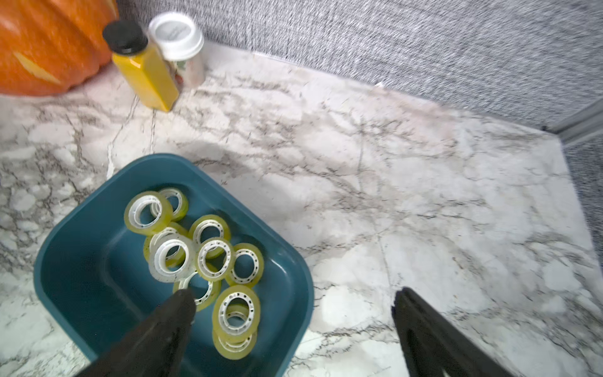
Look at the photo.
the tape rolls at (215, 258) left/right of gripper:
Left.
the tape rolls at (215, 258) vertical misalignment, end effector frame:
11.0cm down.
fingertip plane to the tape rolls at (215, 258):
13.8cm.
